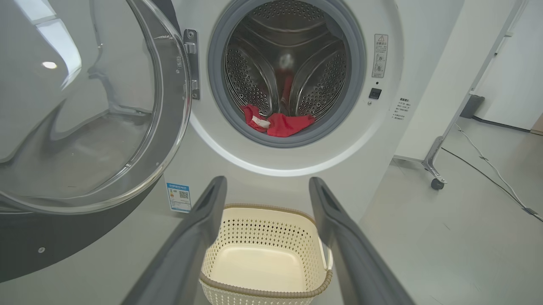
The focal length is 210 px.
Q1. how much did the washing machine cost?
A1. i can't tell its price from the photo.

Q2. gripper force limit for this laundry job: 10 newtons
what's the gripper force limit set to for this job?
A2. 10 newtons

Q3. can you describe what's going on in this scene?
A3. a front-loading washing machine stands with its round door swung open to the left, and a red and white piece of fabric lies inside the drum. an empty cream basket with holes in its sides sits on the floor in front, between two dark gripper fingers. the floor is pale, with a wheeled stand and some cables off to the right.

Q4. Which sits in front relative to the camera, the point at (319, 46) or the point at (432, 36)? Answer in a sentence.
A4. In this photo, of the point at (319, 46) and the point at (432, 36), the one closer to the camera is the point at (432, 36).

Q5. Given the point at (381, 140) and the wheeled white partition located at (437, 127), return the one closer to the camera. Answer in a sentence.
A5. Depth-wise, of the point at (381, 140) and the wheeled white partition located at (437, 127), the nearer is the point at (381, 140).

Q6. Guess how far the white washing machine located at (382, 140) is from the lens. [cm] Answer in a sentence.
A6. Seen from the camera, the white washing machine located at (382, 140) lies at a depth of 48.2 cm.

